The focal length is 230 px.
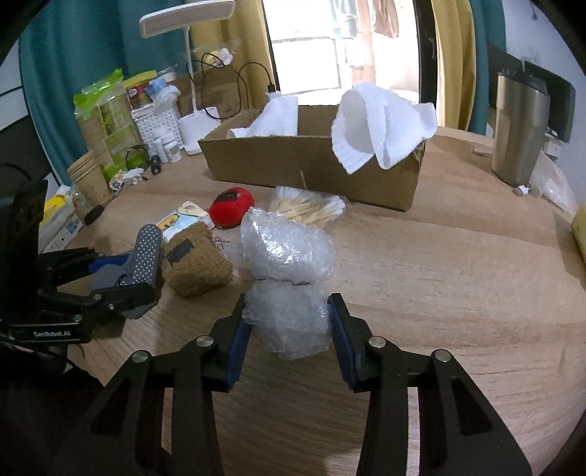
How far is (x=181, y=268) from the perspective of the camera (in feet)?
0.515

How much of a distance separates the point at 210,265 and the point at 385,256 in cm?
13.5

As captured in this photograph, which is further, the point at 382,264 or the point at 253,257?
the point at 382,264

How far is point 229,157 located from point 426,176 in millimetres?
245

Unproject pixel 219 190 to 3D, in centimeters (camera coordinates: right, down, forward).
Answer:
(-9.4, -6.6, 28.7)

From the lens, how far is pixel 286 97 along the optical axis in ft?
0.915

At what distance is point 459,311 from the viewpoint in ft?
0.391

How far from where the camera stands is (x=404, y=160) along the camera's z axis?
0.158 meters

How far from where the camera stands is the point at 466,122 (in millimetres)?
650

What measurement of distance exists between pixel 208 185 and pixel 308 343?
10.93 inches

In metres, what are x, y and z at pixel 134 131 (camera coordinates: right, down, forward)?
(-0.357, -0.250, 0.388)

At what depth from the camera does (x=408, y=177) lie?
0.553ft

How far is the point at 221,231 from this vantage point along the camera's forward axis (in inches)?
8.73

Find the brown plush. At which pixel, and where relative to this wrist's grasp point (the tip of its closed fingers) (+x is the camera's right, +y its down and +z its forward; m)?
(196,264), offset (-0.070, -0.018, 0.028)

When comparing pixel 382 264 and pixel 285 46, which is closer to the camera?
pixel 382 264

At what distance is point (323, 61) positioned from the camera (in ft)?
5.785

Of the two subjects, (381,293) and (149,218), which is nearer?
(381,293)

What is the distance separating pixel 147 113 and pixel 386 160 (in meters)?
0.513
